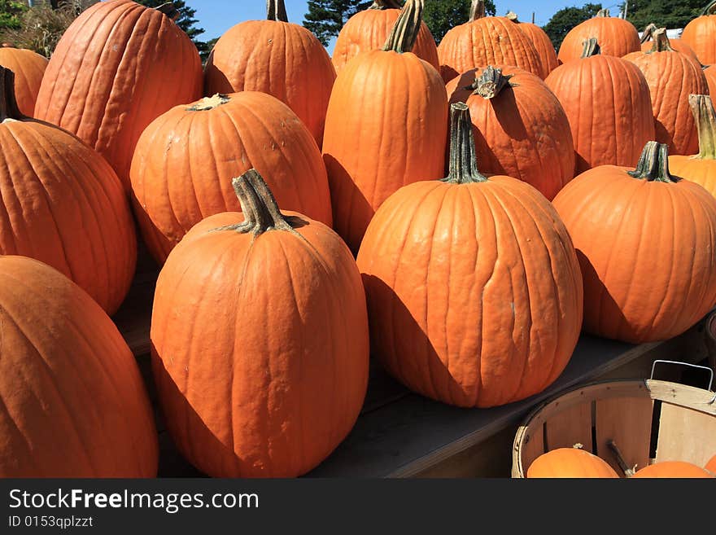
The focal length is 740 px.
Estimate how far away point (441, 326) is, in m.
1.038
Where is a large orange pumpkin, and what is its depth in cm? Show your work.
Position in the image: (259, 340)
Edge pixels: (259, 177), (259, 475)
Size in pixels = 475 - 177 = 298 px
Actual size ≈ 36.4 cm
Distance = focal length * actual size / size in pixels = 740 * 36.4 / 298 = 90.4 cm
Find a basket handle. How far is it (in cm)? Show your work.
Position in the image: (686, 365)
Edge pixels: (652, 363), (713, 374)
Size in pixels = sqrt((713 - 652)^2 + (374 - 363)^2) = 62 px
Actual size ≈ 9.7 cm
Distance = focal length * actual size / size in pixels = 740 * 9.7 / 62 = 115.8 cm
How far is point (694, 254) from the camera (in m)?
1.187
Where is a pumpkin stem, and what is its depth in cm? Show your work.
Position in the image: (462, 147)
Edge pixels: (458, 102), (465, 183)
Size in pixels = sqrt((465 - 458)^2 + (183 - 102)^2) = 81 px
Actual size ≈ 12.4 cm
Distance = focal length * actual size / size in pixels = 740 * 12.4 / 81 = 113.3 cm
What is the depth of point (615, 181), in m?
1.249
